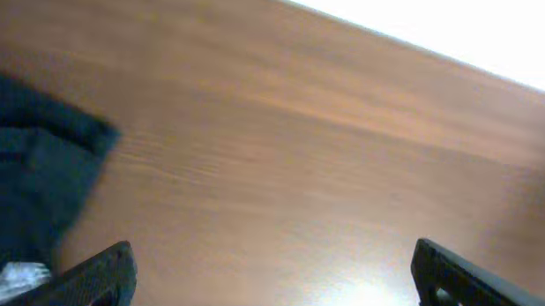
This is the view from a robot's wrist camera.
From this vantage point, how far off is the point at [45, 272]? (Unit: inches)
10.4 inches

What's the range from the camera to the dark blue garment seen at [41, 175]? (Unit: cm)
25.9 centimetres

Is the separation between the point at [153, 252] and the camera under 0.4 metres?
yes

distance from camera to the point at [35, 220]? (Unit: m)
0.258 metres

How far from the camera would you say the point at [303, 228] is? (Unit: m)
0.345 metres

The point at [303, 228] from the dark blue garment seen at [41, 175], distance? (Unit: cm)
27.1 centimetres

